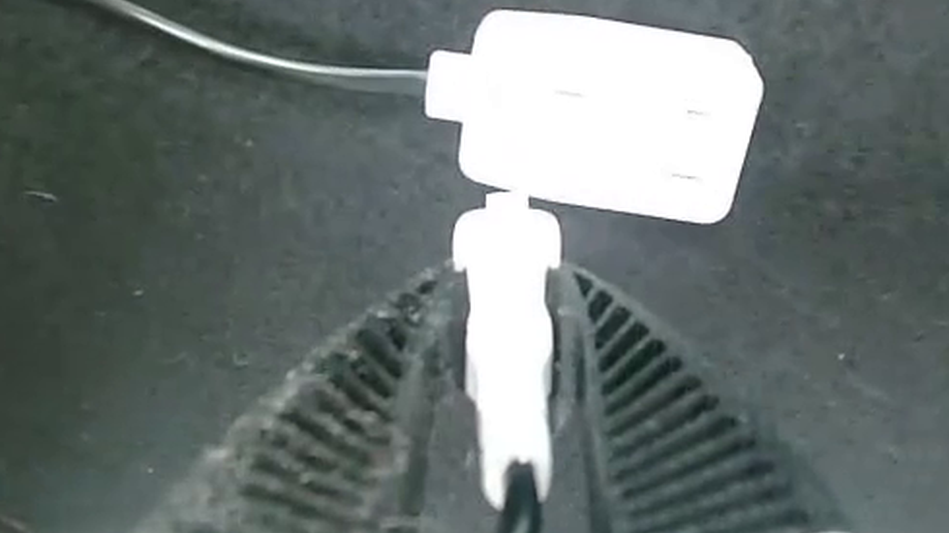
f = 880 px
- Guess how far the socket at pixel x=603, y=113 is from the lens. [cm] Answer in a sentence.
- The socket at pixel x=603, y=113 is at a depth of 14.8 cm.
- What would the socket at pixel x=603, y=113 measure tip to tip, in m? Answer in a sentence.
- End to end, the socket at pixel x=603, y=113 spans about 0.058 m.
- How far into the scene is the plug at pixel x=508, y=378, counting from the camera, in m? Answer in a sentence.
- The plug at pixel x=508, y=378 lies at roughly 0.119 m from the camera.
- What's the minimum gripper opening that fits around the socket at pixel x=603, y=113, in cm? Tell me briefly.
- For the socket at pixel x=603, y=113, the width is 3.3 cm.
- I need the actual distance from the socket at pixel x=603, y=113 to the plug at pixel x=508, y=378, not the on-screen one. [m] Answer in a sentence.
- Taking depth into account, the socket at pixel x=603, y=113 and the plug at pixel x=508, y=378 are 0.050 m apart.
